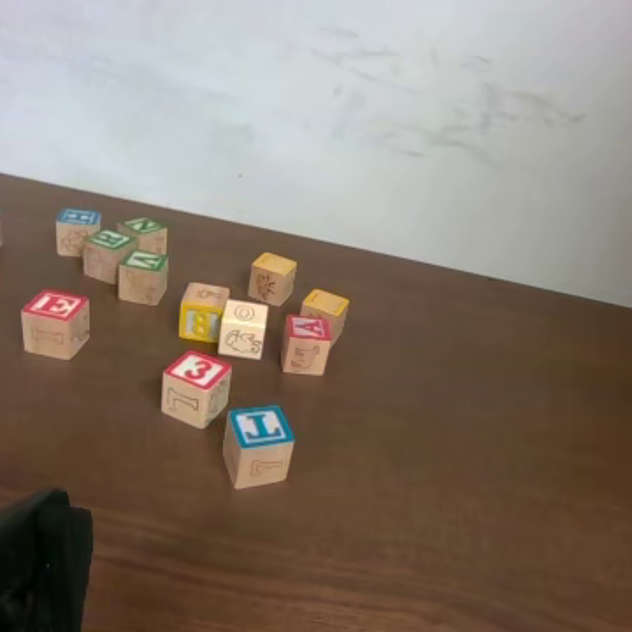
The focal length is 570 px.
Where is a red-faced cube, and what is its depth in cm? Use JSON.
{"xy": [55, 315], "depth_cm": 35.2}
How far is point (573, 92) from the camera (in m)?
0.546
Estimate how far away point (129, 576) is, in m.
0.253
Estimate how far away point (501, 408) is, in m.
0.431
